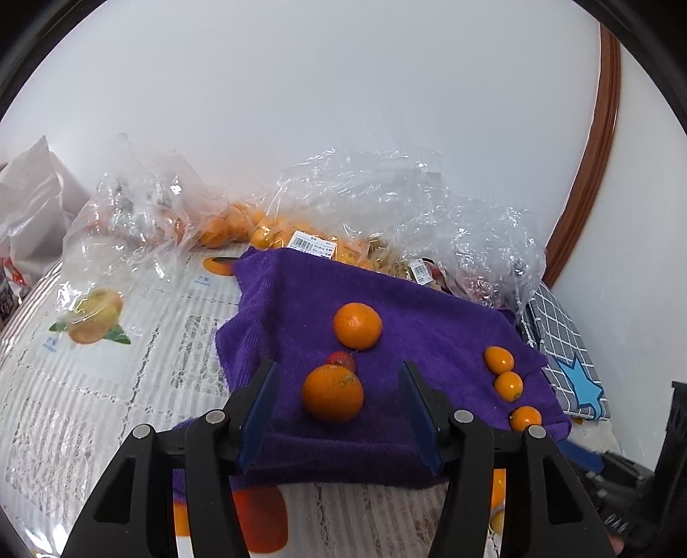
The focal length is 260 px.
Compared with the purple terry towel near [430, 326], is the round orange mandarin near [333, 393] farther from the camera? nope
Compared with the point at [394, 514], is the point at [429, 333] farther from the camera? yep
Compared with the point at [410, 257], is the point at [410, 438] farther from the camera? nope
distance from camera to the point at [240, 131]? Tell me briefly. The z-distance from the camera to the point at [240, 131] is 31.7 centimeters.
